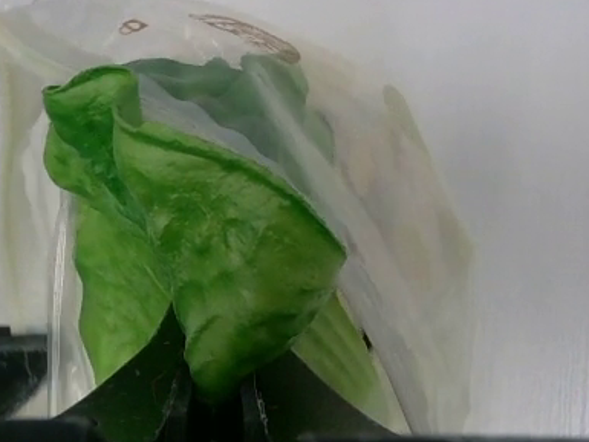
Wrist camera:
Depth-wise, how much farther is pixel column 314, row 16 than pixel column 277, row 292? 0.286 meters
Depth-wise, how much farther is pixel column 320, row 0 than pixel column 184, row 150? 0.285 meters
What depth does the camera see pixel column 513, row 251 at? 0.309 meters
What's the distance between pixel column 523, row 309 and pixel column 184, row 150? 0.257 meters
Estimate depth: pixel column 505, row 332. 0.303 meters
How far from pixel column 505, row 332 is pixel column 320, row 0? 0.219 meters
